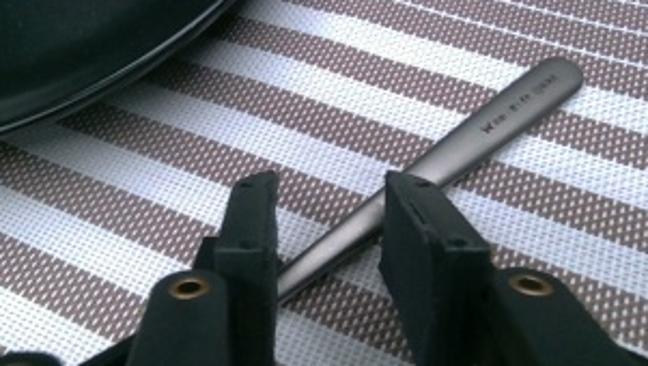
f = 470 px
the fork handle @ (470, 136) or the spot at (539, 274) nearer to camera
spot at (539, 274)
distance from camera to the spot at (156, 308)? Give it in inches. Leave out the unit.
2.4
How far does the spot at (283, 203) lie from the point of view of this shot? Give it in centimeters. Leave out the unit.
11.9
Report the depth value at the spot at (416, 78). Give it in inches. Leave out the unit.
5.4
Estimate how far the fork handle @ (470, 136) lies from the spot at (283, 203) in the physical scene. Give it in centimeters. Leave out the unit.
5.1
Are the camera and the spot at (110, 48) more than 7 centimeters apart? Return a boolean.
True
